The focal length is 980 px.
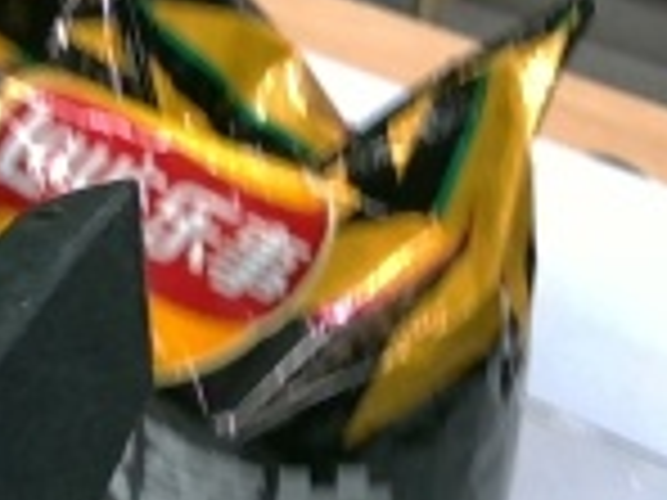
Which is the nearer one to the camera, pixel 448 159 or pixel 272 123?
pixel 448 159

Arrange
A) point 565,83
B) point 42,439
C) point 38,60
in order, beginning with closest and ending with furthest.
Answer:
point 42,439 < point 38,60 < point 565,83

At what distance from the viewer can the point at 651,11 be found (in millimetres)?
1782

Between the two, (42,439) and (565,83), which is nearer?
(42,439)

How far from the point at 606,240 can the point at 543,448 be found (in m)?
0.11

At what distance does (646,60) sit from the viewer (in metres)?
1.66

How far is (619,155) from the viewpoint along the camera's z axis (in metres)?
0.48

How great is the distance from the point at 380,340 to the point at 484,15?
5.472ft

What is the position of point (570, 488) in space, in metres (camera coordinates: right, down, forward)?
(0.078, 0.078, 0.321)

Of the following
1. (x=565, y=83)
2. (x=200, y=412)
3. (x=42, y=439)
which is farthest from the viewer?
(x=565, y=83)

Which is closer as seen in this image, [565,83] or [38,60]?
[38,60]

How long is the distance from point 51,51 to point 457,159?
74mm

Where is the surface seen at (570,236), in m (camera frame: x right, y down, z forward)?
(0.101, -0.006, 0.411)

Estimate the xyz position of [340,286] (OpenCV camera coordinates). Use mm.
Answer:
(1, 5, 145)

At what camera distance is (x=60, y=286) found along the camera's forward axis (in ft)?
0.26

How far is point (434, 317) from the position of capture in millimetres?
148

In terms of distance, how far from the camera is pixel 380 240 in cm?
14.9

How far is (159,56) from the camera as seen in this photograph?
0.17 metres

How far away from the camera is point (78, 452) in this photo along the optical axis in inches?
3.28

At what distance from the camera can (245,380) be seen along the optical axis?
14.6 cm

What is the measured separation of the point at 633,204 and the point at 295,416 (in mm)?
318

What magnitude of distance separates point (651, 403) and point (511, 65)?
228 mm

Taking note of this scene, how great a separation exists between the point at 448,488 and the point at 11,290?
0.11 metres
